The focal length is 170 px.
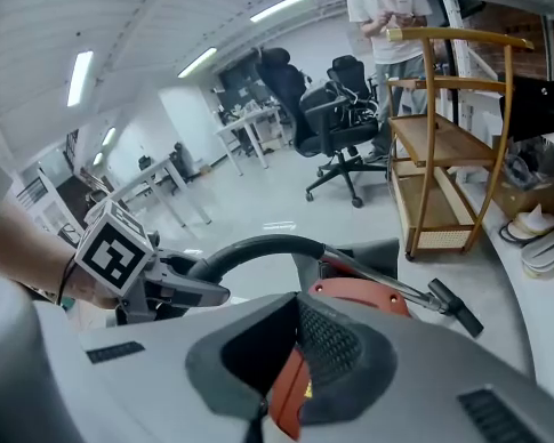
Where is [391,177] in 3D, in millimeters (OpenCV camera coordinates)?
(792, -304, 1030)

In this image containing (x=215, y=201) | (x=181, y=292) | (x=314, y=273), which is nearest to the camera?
(x=181, y=292)

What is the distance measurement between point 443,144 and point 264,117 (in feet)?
10.33

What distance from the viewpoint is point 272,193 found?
1.70 metres

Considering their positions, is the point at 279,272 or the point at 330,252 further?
the point at 279,272

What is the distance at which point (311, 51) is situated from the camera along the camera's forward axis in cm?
310.9

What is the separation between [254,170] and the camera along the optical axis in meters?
2.60

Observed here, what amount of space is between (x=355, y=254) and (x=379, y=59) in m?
1.31

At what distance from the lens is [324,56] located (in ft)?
10.09

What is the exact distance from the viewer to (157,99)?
10.450 feet

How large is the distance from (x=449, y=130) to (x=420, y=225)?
0.46 meters

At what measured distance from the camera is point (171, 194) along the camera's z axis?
386.9 cm

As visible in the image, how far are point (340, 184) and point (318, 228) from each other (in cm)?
51.0

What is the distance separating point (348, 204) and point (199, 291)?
1067 millimetres

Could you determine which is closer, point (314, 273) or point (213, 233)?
point (314, 273)

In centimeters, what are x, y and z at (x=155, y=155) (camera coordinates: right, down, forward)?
(-356.0, -184.6, 439.6)

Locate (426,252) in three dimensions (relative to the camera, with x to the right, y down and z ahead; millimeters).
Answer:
(647, 147, 593)

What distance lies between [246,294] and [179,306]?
74.7 cm

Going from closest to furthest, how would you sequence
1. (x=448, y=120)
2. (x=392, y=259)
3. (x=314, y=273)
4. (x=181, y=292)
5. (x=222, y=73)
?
(x=181, y=292) < (x=392, y=259) < (x=314, y=273) < (x=448, y=120) < (x=222, y=73)

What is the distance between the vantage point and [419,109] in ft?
2.57

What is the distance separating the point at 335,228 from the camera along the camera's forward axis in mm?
974

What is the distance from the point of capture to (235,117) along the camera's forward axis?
2.29 m

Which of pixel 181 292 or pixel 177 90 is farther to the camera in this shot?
pixel 177 90
